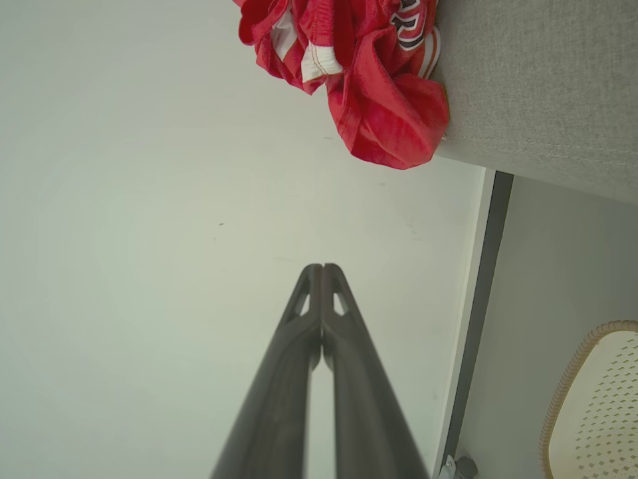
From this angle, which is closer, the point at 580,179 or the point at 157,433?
the point at 580,179

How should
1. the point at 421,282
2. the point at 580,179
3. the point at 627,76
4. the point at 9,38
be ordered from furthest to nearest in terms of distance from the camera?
the point at 421,282 → the point at 9,38 → the point at 580,179 → the point at 627,76

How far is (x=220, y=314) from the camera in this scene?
72.7 cm

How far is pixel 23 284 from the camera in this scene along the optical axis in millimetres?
662

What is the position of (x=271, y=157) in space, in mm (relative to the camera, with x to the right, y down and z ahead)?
(-91, -153, 627)

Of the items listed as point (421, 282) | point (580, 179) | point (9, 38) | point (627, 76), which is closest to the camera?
point (627, 76)

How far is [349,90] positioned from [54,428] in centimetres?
106.0

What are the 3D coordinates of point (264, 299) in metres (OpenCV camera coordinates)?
(-0.125, 0.133, 0.724)

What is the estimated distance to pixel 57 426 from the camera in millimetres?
792

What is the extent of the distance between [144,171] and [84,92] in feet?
0.50

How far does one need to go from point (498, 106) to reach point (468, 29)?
2.13 inches

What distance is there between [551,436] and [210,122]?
744 millimetres

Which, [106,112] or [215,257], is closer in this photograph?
[106,112]

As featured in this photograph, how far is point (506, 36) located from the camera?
18.4 centimetres

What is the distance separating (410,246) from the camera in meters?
0.71

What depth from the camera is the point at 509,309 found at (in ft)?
2.34

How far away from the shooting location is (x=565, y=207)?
55.4cm

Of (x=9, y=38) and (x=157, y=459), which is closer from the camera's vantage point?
(x=9, y=38)

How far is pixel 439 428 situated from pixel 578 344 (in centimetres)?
56.3

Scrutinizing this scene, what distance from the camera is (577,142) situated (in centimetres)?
16.9

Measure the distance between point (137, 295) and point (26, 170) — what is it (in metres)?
0.29

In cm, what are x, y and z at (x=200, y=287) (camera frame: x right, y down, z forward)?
(-25.7, 10.2, 70.2)

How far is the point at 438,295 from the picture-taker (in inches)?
30.20
